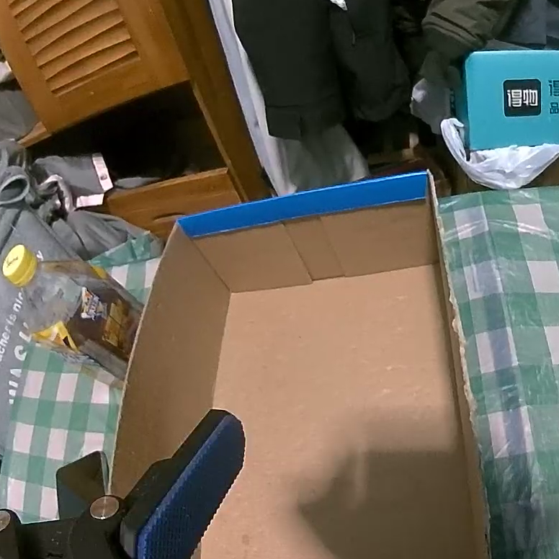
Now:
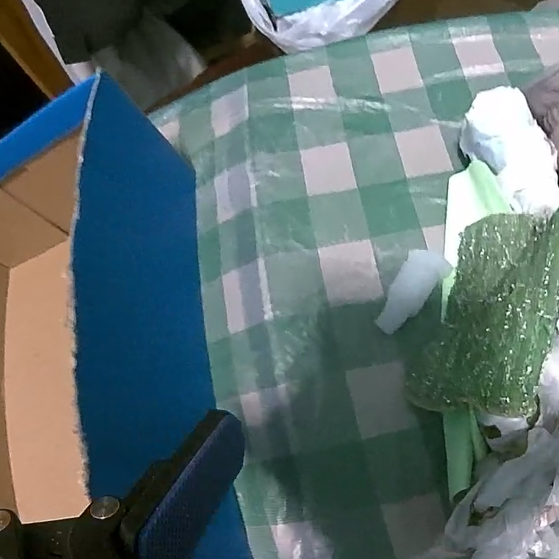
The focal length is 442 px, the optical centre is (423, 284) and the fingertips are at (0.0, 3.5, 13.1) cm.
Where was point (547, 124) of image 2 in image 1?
out of view
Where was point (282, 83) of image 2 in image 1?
[508, 210]
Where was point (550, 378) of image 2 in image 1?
out of view
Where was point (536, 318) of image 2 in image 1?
out of view
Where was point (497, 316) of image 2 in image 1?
out of view
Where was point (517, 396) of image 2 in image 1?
out of view
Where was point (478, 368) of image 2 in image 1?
out of view
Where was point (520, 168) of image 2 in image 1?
out of view
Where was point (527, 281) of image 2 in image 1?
out of view
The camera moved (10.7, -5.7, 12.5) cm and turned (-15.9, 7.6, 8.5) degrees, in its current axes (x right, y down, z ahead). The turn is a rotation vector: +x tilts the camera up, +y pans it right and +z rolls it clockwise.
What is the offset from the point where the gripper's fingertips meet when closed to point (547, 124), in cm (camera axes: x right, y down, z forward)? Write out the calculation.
In image 1: out of view, so can't triangulate
Depth by eye: about 23.7 cm
Right of the camera: about 7.2 cm
Down from the camera: about -9.3 cm
From the fingertips = (right, down, depth) - fingertips = (7.2, -9.3, 23.7) - (0.0, 3.5, 13.1) = (7.2, -12.8, 10.6) cm
Between the fingers? no
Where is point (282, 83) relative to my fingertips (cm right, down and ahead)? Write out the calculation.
In image 1: (508, 210)
Lens distortion: too large to triangulate
Depth by eye: about 27.1 cm
Right of the camera: about -9.7 cm
Down from the camera: about -13.8 cm
From the fingertips = (right, down, depth) - fingertips = (-9.7, -13.8, 27.1) - (0.0, 3.5, 13.1) = (-9.7, -17.3, 14.0) cm
Between the fingers? no
